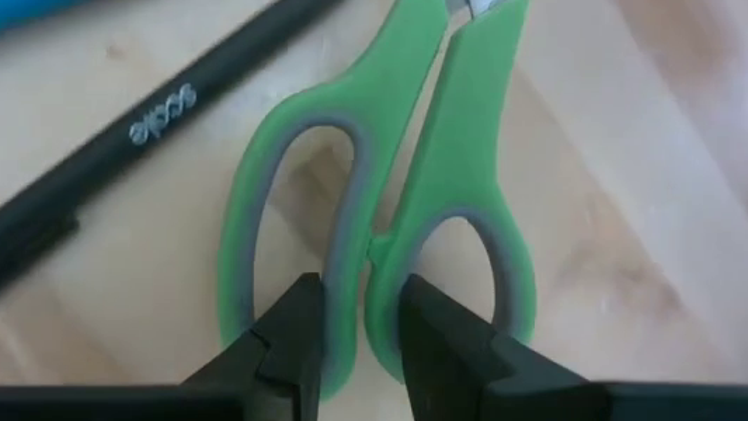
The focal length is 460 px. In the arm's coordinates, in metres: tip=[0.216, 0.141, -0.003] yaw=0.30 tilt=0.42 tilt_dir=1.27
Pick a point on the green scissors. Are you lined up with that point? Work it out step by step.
Green scissors: at (448, 157)
Spot straight below the gripper: (356, 291)
Offset right in the picture ≈ 0.015 m
Offset up in the picture ≈ 0.030 m
Picture right, in the arm's axes = (cos(yaw), sin(yaw)) = (cos(0.30), sin(0.30)) = (0.955, 0.296)
Picture up, in the arm's axes = (-sin(yaw), cos(yaw)) = (-0.296, 0.955)
Move = offset right × picture right + offset up × picture up = 0.015 × (0.955, 0.296) + 0.030 × (-0.296, 0.955) = (0.005, 0.033) m
Target = tip + move = (0.216, 0.141) + (0.005, 0.033) = (0.221, 0.174) m
Length of the move = √(0.005² + 0.033²) = 0.033 m
Lined up (within 0.02 m)? 0.033 ≥ 0.02, so no
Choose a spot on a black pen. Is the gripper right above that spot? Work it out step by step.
Black pen: at (129, 148)
Spot straight below the gripper: (356, 291)
Offset right in the picture ≈ -0.052 m
Offset up in the picture ≈ 0.034 m
Picture right, in the arm's axes = (cos(yaw), sin(yaw)) = (cos(0.30), sin(0.30)) = (0.955, 0.296)
Picture up, in the arm's axes = (-sin(yaw), cos(yaw)) = (-0.296, 0.955)
Move = offset right × picture right + offset up × picture up = -0.052 × (0.955, 0.296) + 0.034 × (-0.296, 0.955) = (-0.060, 0.017) m
Target = tip + move = (0.216, 0.141) + (-0.060, 0.017) = (0.156, 0.158) m
Length of the move = √((-0.060)² + 0.017²) = 0.062 m
Lined up (within 0.02 m)? 0.062 ≥ 0.02, so no
